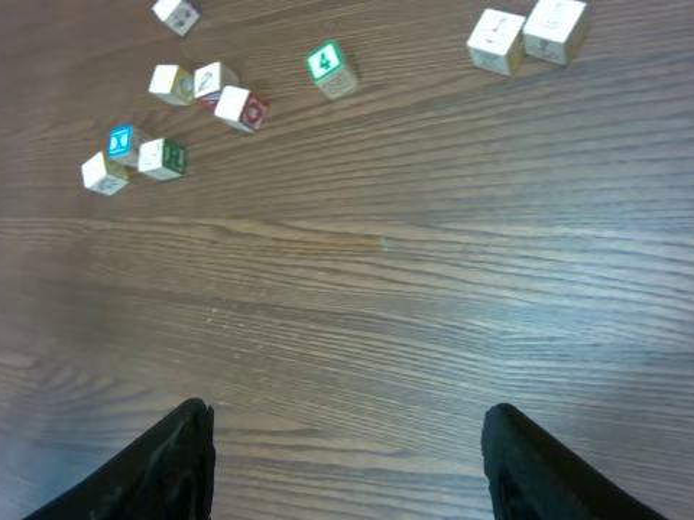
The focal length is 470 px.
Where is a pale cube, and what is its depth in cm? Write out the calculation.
Pixel: (240, 110)
Opposite edges: (220, 100), (263, 118)
Apparent size = √((263 − 220)² + (118 − 100)²) = 47 px
Physical size ≈ 4.0 cm
Distance from the camera = focal length × physical size ÷ apparent size = 470 × 4.0 ÷ 47 = 40.0 cm
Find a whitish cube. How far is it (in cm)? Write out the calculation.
Pixel: (106, 178)
Opposite edges: (88, 160), (117, 189)
Apparent size = √((117 − 88)² + (189 − 160)²) = 41 px
Physical size ≈ 4.1 cm
Distance from the camera = focal length × physical size ÷ apparent size = 470 × 4.1 ÷ 41 = 47.0 cm
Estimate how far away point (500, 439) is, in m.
0.083
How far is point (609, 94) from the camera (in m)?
0.310
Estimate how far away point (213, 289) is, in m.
0.424
